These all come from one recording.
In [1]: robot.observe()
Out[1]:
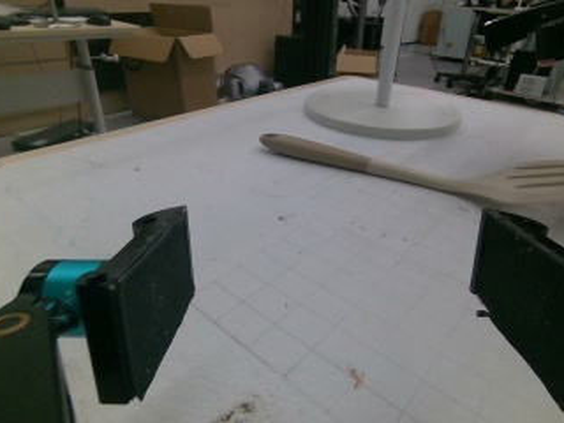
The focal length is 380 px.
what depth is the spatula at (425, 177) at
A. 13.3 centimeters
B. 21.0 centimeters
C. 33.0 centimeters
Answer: C
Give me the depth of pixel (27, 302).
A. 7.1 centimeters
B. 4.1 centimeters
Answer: A
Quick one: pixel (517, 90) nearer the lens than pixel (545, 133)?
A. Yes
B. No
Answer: B
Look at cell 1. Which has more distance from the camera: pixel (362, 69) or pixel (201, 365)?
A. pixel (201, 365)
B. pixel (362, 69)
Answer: B
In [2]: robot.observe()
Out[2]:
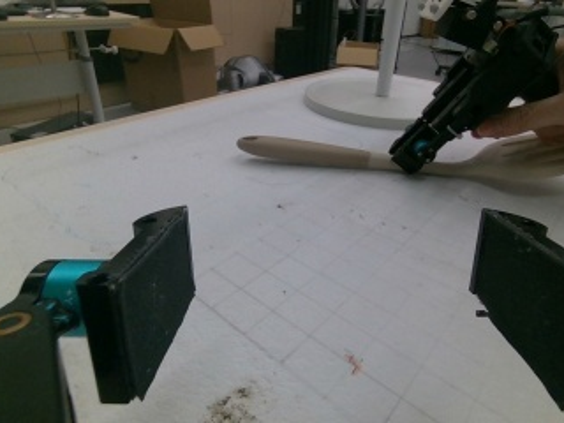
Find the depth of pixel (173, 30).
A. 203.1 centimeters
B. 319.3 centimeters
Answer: A
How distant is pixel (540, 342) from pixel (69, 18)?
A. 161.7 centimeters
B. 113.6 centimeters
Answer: A
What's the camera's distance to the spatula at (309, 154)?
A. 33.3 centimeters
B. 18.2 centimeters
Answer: A
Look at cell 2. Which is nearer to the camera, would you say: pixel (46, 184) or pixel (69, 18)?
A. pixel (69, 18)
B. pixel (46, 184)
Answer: B
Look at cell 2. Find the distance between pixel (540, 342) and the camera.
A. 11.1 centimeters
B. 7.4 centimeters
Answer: B
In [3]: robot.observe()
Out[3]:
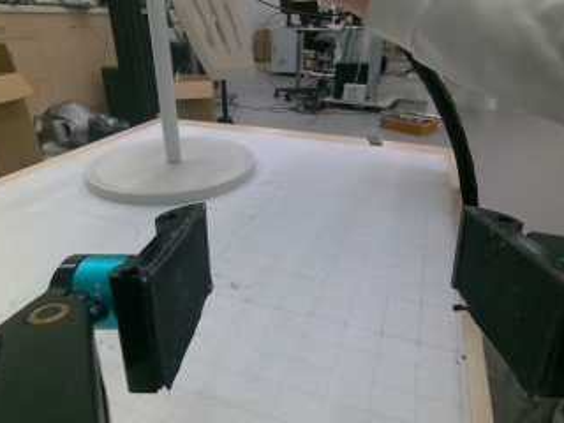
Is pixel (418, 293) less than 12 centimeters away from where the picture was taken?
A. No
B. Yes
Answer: A
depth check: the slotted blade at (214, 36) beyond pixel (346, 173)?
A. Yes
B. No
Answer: B
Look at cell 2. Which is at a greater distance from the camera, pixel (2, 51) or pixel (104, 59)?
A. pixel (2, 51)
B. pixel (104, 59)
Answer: B
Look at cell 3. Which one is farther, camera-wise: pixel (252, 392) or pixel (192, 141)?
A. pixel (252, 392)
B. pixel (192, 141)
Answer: B
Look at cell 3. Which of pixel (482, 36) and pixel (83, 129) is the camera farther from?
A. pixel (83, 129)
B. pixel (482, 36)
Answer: A
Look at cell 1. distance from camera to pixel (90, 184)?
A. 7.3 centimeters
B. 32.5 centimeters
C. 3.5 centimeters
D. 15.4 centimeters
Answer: B
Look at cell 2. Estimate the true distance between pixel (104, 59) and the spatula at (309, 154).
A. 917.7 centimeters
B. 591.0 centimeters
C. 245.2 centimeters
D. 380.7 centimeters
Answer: C
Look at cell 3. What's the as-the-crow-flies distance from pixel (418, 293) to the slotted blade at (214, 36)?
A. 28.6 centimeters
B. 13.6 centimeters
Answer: A
